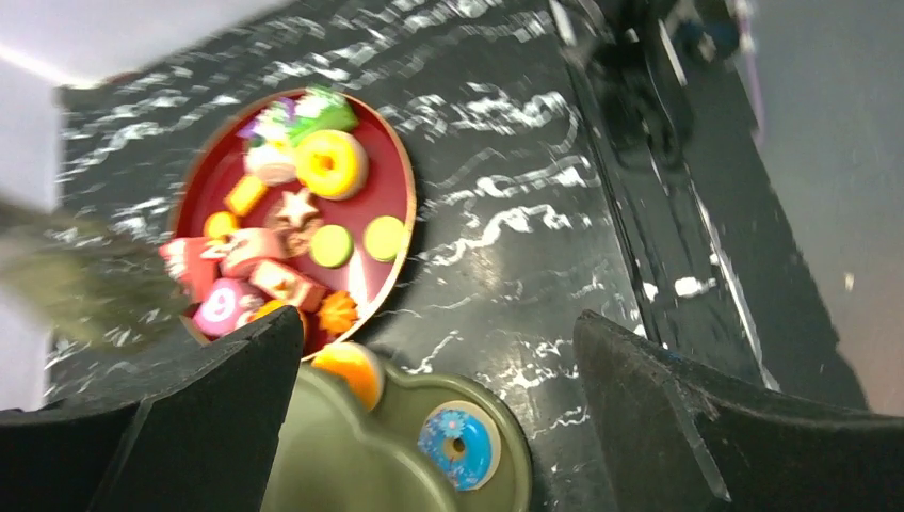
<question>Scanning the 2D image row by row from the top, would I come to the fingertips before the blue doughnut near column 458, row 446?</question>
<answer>Yes.</answer>
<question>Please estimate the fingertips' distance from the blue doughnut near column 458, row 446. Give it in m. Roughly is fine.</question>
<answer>0.26 meters.</answer>
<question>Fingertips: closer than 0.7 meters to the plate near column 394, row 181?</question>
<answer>Yes.</answer>
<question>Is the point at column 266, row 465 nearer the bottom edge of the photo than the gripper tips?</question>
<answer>Yes.</answer>
